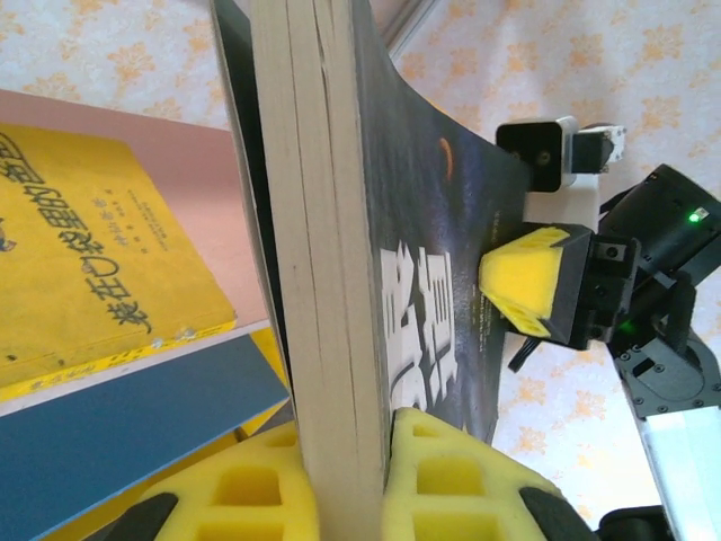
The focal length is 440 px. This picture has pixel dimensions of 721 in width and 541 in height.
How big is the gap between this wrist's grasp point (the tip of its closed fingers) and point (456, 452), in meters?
0.026

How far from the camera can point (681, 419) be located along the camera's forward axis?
32.7 cm

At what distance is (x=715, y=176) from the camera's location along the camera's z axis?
60.4 centimetres

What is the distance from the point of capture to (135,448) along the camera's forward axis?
0.436m

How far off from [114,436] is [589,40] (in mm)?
806

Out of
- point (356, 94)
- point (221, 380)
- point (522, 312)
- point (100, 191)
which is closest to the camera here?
point (356, 94)

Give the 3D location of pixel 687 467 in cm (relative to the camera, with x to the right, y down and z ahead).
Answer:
(25.2, 14.8, 33.3)

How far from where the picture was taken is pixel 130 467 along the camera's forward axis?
418 millimetres

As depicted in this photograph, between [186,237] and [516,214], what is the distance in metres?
0.193

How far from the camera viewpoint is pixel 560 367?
0.739 meters

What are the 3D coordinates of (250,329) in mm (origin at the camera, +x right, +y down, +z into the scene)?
(-65, 36, 276)

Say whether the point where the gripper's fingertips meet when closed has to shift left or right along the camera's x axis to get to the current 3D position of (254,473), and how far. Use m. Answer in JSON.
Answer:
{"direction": "left", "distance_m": 0.017}

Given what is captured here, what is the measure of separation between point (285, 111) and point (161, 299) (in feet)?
0.612

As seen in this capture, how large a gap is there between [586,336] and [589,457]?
2.046ft

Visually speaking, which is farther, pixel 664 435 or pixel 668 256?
pixel 664 435

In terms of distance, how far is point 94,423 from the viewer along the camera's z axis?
16.80 inches

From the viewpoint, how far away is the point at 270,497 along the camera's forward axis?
0.073 meters

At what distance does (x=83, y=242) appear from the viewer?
0.214 meters

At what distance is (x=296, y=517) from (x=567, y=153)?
25.2cm

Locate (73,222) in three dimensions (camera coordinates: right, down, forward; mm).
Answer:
(-139, -24, 218)

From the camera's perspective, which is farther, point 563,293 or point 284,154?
point 563,293

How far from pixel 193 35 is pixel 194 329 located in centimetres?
47.9

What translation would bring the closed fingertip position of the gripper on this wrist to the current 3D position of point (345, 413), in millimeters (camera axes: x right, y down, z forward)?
(-3, -13, -27)

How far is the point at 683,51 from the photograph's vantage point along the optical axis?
59.9 cm

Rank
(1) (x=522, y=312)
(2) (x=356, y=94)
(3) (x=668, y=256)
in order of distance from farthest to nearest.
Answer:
(3) (x=668, y=256) → (1) (x=522, y=312) → (2) (x=356, y=94)

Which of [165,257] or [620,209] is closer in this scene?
[165,257]

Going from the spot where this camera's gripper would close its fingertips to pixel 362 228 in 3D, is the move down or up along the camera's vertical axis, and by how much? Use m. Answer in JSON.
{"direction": "up", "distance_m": 0.041}
